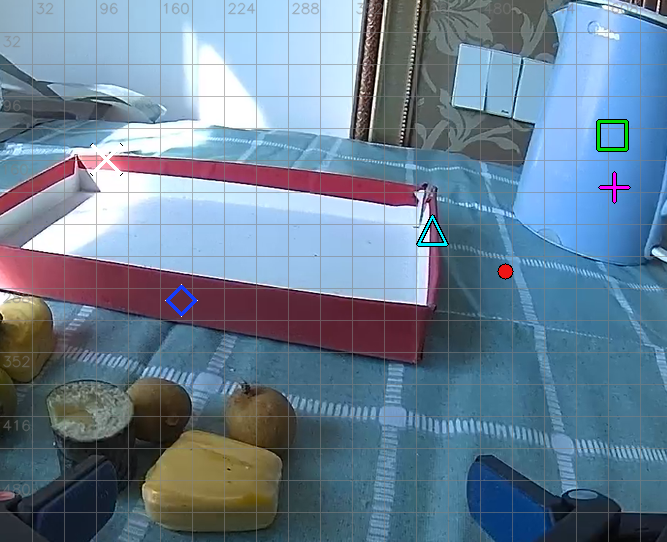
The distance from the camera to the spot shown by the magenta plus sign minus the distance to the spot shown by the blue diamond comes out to 14.9 cm.
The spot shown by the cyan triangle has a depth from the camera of 36.4 cm.
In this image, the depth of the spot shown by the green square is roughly 42.1 cm.
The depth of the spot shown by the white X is 45.5 cm.
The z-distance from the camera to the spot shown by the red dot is 40.5 cm.
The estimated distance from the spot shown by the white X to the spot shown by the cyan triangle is 29.2 cm.
